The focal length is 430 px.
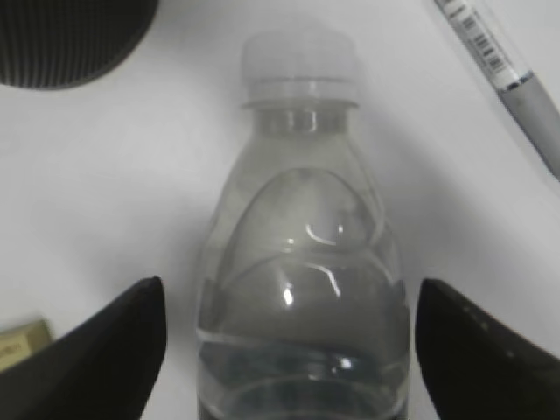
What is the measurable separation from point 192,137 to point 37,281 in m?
0.073

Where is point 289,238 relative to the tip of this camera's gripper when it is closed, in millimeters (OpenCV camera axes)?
(0, -18, 9)

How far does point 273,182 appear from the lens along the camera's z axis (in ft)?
0.458

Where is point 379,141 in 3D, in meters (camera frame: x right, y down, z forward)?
(0.034, -0.018, 0.148)

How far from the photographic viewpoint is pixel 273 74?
0.144 meters

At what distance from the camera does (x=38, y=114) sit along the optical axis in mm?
143

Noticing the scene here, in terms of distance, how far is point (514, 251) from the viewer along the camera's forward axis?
0.154m

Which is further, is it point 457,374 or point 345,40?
point 345,40

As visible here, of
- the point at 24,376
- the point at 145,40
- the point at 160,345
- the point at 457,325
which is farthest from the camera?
the point at 145,40

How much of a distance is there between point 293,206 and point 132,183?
5.6cm

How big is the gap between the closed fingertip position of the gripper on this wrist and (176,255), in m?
0.049

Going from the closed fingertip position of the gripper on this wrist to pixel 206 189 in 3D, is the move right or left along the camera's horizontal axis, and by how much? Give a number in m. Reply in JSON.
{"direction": "left", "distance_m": 0.028}

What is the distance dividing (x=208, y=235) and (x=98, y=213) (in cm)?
3.8

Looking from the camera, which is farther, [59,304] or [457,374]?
[59,304]

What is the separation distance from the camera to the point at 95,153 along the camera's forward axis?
14.5 centimetres

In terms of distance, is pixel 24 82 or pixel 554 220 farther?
pixel 554 220

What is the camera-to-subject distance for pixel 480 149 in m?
0.149

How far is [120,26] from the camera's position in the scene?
0.411 feet

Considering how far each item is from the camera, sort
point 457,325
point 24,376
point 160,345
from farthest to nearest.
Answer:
1. point 160,345
2. point 457,325
3. point 24,376

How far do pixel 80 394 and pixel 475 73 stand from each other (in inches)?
5.69

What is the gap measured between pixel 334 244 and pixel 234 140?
4.9cm

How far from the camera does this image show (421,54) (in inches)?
5.72

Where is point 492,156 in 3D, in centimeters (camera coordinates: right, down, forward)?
(7.3, -1.3, 15.0)

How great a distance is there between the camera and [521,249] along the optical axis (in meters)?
0.154

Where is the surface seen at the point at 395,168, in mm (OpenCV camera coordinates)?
(40, -9, 149)

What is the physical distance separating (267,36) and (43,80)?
0.070 m

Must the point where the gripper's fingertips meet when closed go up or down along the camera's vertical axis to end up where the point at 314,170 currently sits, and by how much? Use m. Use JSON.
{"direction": "up", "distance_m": 0.040}
